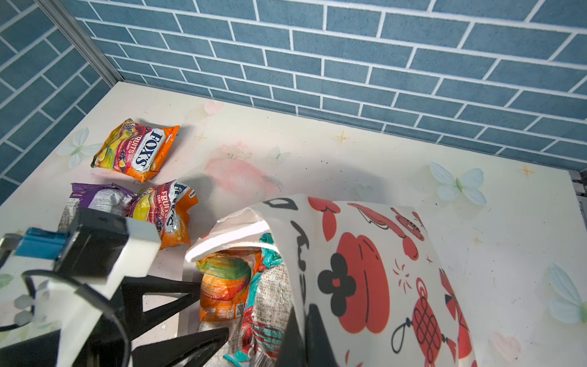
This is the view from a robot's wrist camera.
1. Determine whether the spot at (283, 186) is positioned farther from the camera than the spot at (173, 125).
no
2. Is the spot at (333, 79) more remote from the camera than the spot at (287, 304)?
yes
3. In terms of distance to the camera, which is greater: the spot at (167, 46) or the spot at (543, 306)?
For the spot at (167, 46) versus the spot at (543, 306), the deeper object is the spot at (167, 46).
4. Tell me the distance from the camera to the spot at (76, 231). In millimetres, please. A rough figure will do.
Along the camera's viewing axis, the spot at (76, 231) is 122 mm out.
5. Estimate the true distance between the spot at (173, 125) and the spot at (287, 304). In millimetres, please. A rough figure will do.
From the spot at (173, 125) to the spot at (287, 304) it is 510 mm.
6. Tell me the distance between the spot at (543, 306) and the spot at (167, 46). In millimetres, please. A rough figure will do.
From the spot at (543, 306) to the spot at (167, 46) it is 863 mm.
